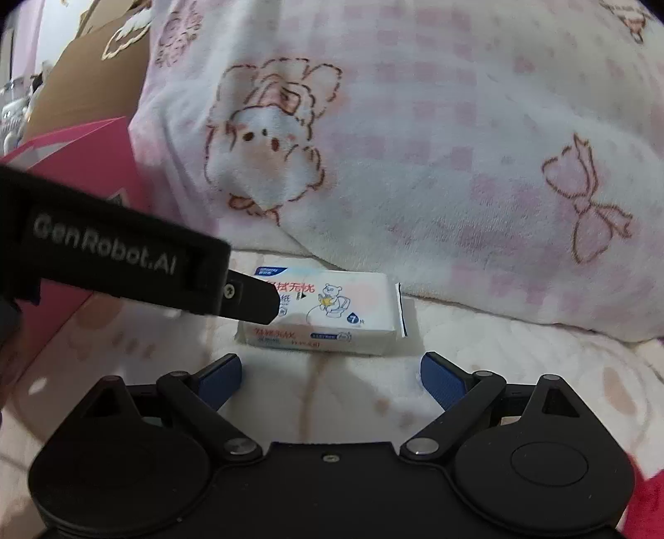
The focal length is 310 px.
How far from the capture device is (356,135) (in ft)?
0.549

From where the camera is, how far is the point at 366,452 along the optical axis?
63mm

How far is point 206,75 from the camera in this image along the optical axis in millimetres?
187

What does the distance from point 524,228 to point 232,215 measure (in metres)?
0.186

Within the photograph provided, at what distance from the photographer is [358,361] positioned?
0.150m

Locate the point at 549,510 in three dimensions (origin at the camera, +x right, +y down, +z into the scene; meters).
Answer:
(0.042, 0.042, 0.036)

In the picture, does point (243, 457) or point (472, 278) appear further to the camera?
point (472, 278)

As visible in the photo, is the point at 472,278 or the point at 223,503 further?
the point at 472,278

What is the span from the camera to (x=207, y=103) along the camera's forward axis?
0.182 meters

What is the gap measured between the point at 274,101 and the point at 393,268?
0.439ft

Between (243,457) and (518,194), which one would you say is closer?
(243,457)

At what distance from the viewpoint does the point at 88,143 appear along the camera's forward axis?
139 mm

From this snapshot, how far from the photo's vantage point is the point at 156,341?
0.154m

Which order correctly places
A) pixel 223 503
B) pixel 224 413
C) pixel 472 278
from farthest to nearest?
1. pixel 472 278
2. pixel 224 413
3. pixel 223 503

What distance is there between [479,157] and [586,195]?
69 mm

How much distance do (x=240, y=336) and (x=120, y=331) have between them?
0.083m

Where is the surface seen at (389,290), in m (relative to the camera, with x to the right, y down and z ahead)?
(0.031, 0.001, 0.164)

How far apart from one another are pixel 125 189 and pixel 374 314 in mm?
198

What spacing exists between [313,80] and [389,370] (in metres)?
0.184

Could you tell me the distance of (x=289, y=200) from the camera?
18.4 centimetres

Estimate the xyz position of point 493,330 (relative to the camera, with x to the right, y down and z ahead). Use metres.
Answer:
(0.095, 0.024, 0.163)

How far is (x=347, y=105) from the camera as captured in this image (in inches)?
6.57

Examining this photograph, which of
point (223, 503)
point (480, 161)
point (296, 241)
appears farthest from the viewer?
point (296, 241)
